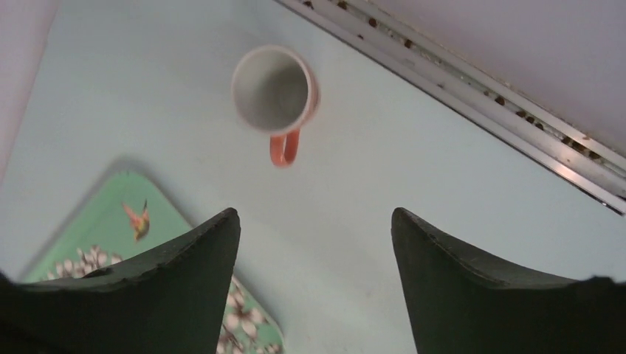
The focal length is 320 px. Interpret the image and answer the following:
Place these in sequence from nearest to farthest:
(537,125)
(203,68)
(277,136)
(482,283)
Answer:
(482,283)
(277,136)
(537,125)
(203,68)

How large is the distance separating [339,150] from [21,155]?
0.437 m

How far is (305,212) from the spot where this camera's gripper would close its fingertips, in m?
0.204

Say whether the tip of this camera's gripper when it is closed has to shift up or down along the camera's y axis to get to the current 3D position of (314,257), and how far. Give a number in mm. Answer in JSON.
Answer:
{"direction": "down", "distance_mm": 72}

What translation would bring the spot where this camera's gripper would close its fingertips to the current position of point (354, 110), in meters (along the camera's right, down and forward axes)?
(0.040, -0.086, 0.174)

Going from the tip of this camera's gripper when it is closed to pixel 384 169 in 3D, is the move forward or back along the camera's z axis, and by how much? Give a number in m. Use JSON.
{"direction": "forward", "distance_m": 0.177}

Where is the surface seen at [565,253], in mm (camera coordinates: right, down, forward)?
(241, 73, 302)

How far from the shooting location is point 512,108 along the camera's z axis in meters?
0.304

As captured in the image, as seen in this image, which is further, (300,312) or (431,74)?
(300,312)

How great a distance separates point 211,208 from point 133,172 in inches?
4.35

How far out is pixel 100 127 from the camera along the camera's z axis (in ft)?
1.292

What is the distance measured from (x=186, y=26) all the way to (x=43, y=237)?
361 millimetres

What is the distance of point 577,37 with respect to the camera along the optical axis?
283 millimetres

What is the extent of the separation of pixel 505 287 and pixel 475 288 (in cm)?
1.0

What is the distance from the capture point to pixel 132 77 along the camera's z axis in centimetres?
37.3

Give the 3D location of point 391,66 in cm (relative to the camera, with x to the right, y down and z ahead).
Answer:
(7.7, -11.2, 32.0)

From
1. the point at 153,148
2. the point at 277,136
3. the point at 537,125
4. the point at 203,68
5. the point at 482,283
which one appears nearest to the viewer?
the point at 482,283

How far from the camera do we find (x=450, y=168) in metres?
0.313

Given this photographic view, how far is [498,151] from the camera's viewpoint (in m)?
0.301

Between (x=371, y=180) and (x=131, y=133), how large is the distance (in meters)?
0.294

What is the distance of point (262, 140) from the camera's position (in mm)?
350

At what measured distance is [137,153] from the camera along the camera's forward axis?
38.7 cm

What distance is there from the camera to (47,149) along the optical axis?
0.417 metres

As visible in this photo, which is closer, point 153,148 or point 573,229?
point 573,229

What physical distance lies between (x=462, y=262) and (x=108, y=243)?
0.461m

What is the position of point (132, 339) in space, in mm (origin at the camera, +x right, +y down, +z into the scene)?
(-39, 34, 67)

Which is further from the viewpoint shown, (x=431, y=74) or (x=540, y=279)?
(x=431, y=74)
